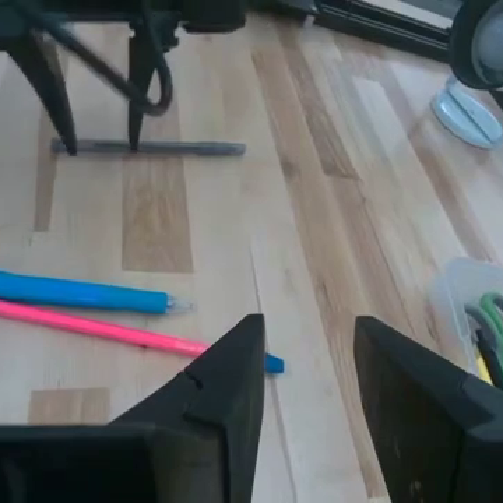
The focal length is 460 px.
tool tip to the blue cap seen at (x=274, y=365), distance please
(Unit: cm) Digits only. 17.3
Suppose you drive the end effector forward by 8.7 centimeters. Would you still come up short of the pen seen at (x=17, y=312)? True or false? true
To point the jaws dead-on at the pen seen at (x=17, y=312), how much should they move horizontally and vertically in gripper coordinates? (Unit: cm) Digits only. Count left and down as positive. (14.4, 5.7)
